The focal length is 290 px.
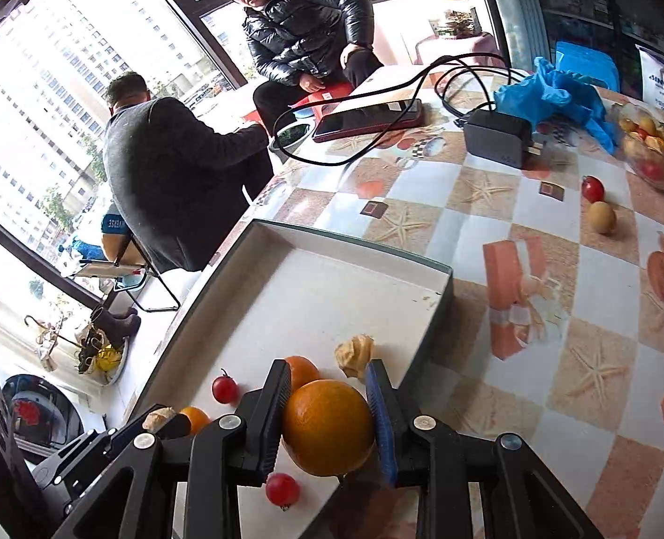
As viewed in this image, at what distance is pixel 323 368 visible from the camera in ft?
0.677

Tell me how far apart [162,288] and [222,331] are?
145.7 centimetres

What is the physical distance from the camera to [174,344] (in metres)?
0.249

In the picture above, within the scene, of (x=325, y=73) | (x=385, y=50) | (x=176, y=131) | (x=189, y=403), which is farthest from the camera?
(x=385, y=50)

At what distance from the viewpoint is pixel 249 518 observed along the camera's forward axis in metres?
0.153

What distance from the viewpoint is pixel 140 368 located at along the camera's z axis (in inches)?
47.38

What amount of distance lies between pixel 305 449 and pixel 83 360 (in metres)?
1.840

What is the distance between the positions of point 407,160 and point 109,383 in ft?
6.059

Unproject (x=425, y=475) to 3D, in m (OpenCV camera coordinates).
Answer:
(0.025, 0.054, 0.059)

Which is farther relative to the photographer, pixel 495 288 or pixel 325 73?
pixel 325 73

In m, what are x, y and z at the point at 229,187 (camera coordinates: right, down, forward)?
(-0.299, -0.245, 0.788)

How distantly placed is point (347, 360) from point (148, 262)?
1257 mm

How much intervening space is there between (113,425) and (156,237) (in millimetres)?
1199

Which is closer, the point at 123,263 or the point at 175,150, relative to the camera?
the point at 175,150

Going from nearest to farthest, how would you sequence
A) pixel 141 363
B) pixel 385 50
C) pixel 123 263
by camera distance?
pixel 123 263 < pixel 141 363 < pixel 385 50

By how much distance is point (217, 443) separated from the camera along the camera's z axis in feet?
0.205

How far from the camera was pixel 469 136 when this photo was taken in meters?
0.250

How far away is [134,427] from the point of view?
0.143 m

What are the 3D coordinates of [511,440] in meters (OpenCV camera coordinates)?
(0.052, 0.048, 0.060)

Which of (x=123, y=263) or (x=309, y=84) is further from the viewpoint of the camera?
(x=309, y=84)

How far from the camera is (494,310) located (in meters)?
0.177

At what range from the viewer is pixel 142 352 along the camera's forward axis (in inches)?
49.54

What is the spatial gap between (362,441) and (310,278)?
186 millimetres
